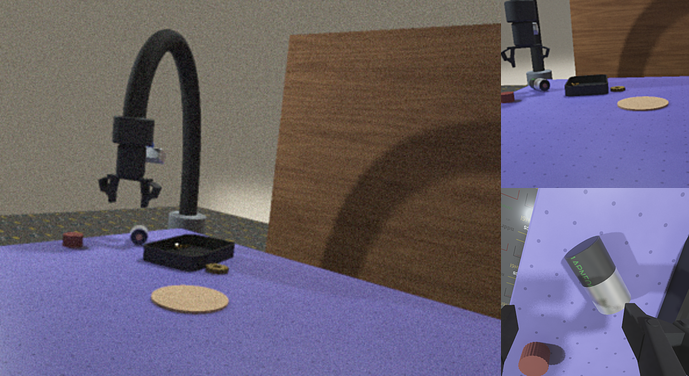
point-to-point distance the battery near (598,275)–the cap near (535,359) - 118 millimetres.
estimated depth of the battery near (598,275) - 127 millimetres.
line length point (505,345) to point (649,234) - 142 millimetres.
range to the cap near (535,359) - 168 millimetres.
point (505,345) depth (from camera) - 73 millimetres.
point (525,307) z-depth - 164 millimetres.
